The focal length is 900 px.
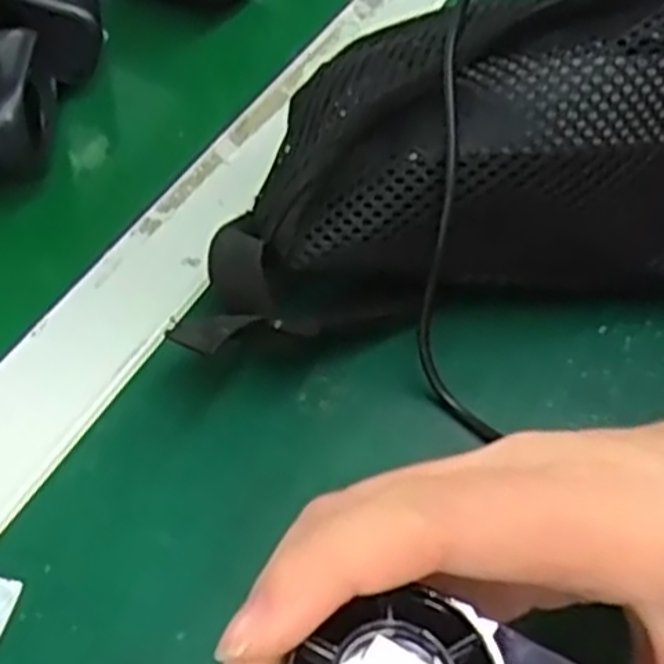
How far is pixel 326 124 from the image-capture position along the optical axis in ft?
0.936

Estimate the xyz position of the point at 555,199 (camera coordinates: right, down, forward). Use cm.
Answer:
(6.9, -4.1, 29.0)

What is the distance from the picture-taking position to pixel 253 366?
29.1cm

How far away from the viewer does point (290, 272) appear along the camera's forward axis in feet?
0.950

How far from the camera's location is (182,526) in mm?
252

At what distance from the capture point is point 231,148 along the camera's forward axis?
374 millimetres

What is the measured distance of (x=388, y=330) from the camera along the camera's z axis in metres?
0.298

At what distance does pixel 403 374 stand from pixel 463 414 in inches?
0.91

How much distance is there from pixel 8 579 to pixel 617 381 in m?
0.196

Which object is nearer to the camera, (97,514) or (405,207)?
(97,514)

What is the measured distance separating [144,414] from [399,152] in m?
0.113

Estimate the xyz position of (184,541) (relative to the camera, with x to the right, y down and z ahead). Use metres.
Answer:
(-0.041, 0.059, 0.249)

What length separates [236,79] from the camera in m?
0.503

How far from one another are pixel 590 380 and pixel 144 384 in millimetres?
143

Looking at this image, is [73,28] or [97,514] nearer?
[97,514]

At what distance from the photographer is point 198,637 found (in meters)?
0.230

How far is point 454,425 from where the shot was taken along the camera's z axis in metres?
0.286

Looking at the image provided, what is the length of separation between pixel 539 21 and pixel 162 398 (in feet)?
0.532

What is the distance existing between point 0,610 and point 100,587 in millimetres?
26

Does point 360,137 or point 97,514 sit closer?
point 97,514

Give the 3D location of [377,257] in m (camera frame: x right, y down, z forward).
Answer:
(0.014, -0.023, 0.288)

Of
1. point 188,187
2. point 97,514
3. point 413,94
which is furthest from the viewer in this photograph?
point 188,187

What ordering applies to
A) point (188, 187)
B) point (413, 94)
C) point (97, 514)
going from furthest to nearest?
point (188, 187), point (413, 94), point (97, 514)
